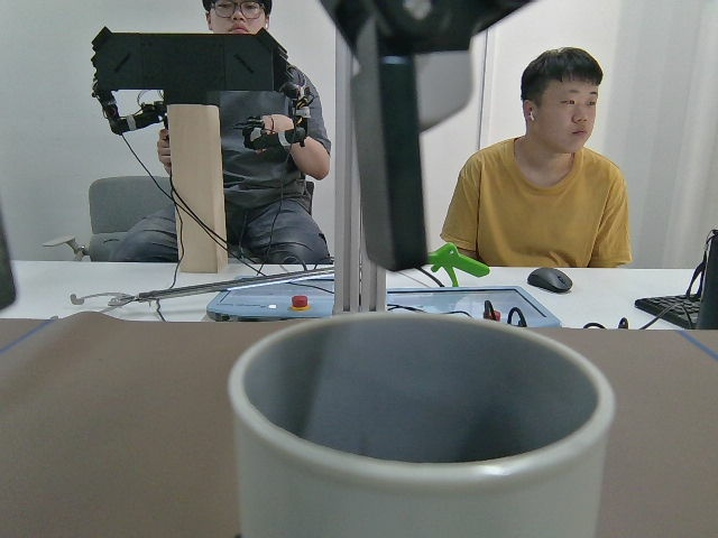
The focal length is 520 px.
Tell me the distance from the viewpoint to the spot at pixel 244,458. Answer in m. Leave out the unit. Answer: 0.105
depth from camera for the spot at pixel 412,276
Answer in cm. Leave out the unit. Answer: 121.0
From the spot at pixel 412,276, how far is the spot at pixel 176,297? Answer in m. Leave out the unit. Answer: 0.521
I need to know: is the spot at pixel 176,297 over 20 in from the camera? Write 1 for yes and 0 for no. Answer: 1
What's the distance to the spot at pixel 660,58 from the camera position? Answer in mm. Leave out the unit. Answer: 2381
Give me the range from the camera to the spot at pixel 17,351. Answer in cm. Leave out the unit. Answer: 57.4
